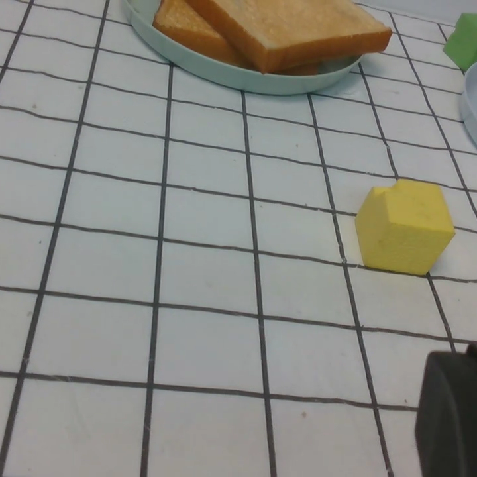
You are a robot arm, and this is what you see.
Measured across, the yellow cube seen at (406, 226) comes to 2.1 in.
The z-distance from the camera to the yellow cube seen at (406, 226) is 11.5 in.
